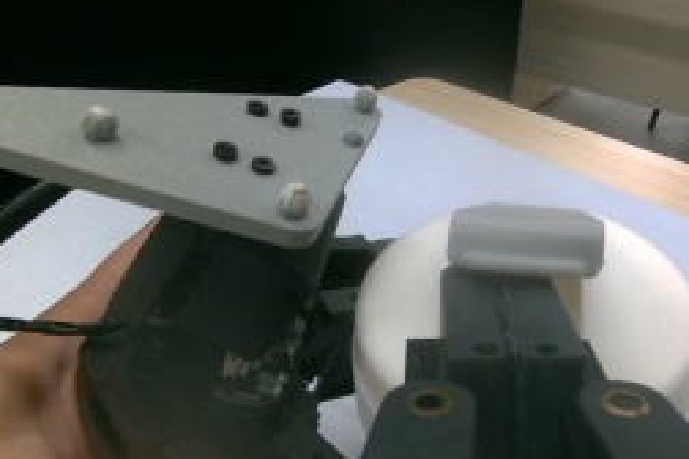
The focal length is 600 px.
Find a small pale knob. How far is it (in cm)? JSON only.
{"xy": [529, 233], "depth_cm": 10.0}
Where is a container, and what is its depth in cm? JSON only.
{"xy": [635, 312], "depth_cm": 11.8}
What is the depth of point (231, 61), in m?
0.838
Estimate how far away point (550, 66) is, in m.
1.586
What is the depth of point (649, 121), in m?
1.977
